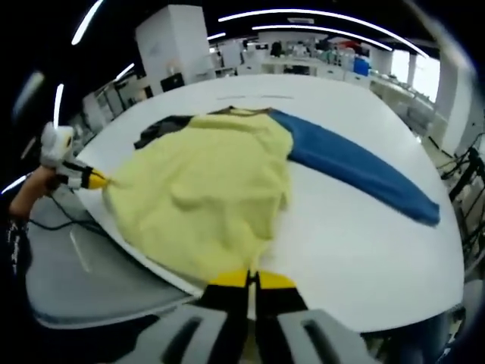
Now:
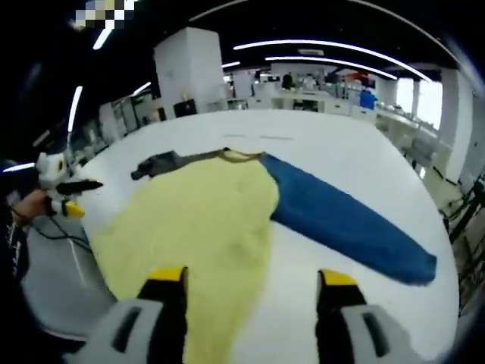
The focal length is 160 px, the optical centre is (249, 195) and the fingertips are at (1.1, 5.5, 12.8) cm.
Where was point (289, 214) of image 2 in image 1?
[305, 155]
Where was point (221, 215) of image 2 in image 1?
[240, 159]
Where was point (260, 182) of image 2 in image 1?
[273, 130]
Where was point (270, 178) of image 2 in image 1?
[282, 127]
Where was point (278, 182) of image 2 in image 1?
[290, 130]
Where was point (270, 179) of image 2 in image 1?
[281, 128]
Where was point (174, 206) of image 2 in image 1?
[190, 158]
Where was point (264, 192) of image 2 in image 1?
[279, 138]
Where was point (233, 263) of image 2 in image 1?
[257, 193]
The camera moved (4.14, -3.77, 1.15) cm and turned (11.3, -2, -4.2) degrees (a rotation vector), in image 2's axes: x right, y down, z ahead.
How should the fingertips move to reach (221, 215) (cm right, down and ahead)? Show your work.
In image 1: (240, 159)
Lens distortion: small
With the camera's turn undone = (240, 159) rotated by (-11.3, 2, 4.2) degrees = (247, 191)
Parallax in x = 247 - 221 = 26 px
Pixels from centre = 247 - 249 = -2 px
Depth = (focal length * move right - pixels from centre * move ahead) / parallax = (160 * 4.14 - (-2) * 1.15) / 26 = (662.4 - (-2.3)) / 26 = 664.7 / 26 = 25.6 cm
Right of the camera = (x - centre x) * depth / focal length = (221 - 249) * 25.6 / 160 = -4.5 cm
Down from the camera = (y - centre y) * depth / focal length = (215 - 195) * 25.6 / 160 = 3.2 cm
Offset = (right, down, depth) - fingertips = (-4.5, 3.2, 25.6) - (1.1, 5.5, 12.8) = (-5.6, -2.3, 12.8) cm
Between the fingers? no
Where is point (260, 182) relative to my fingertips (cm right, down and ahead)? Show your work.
In image 1: (273, 130)
Lens distortion: small
With the camera's turn undone = (273, 130) rotated by (-11.3, 2, 4.2) degrees = (281, 166)
Parallax in x = 281 - 260 = 21 px
Pixels from centre = 281 - 249 = 32 px
Depth = (focal length * move right - pixels from centre * move ahead) / parallax = (160 * 4.14 - 32 * 1.15) / 21 = (662.4 - 36.8) / 21 = 625.6 / 21 = 29.8 cm
Right of the camera = (x - centre x) * depth / focal length = (260 - 249) * 29.8 / 160 = 2.0 cm
Down from the camera = (y - centre y) * depth / focal length = (182 - 195) * 29.8 / 160 = -2.4 cm
Offset = (right, down, depth) - fingertips = (2.0, -2.4, 29.8) - (1.1, 5.5, 12.8) = (0.9, -7.9, 17.0) cm
Between the fingers? no
